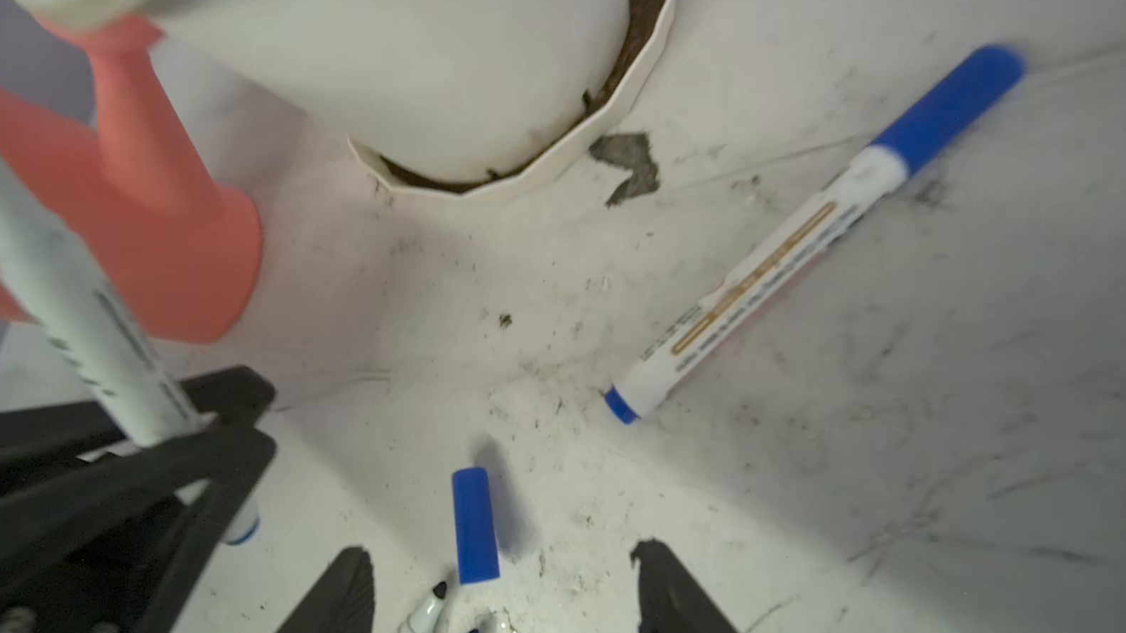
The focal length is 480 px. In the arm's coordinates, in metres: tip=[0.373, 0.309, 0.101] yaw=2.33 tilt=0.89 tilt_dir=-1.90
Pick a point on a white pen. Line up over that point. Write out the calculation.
White pen: at (45, 265)
Where the gripper would land: (609, 518)
Gap right in the image ≈ -0.058 m
Gap up in the image ≈ 0.051 m
Image right, in the arm's axes = (cos(yaw), sin(yaw)) = (cos(2.33), sin(2.33)) = (-0.688, 0.725)
Image up, in the arm's axes = (-sin(yaw), cos(yaw)) = (-0.725, -0.688)
Move = gap right * image right + gap up * image up = -0.058 * (-0.688, 0.725) + 0.051 * (-0.725, -0.688) = (0.003, -0.077) m
New position = tip + move = (0.373, 0.309) + (0.003, -0.077) = (0.376, 0.232) m
Length of the move = sqrt(0.003^2 + (-0.077)^2) = 0.077 m
Already lined up (within 0.02 m)? 0.077 >= 0.02, so no
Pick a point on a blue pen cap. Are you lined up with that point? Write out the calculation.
Blue pen cap: at (991, 70)
Where the gripper would land: (609, 518)
Gap right in the image ≈ 0.115 m
Gap up in the image ≈ 0.109 m
Image right, in the arm's axes = (cos(yaw), sin(yaw)) = (cos(2.33), sin(2.33)) = (-0.688, 0.725)
Image up, in the arm's axes = (-sin(yaw), cos(yaw)) = (-0.725, -0.688)
Move = gap right * image right + gap up * image up = 0.115 * (-0.688, 0.725) + 0.109 * (-0.725, -0.688) = (-0.158, 0.008) m
New position = tip + move = (0.373, 0.309) + (-0.158, 0.008) = (0.215, 0.317) m
Length of the move = sqrt((-0.158)^2 + 0.008^2) = 0.158 m
Lined up (within 0.02 m)? 0.158 >= 0.02, so no
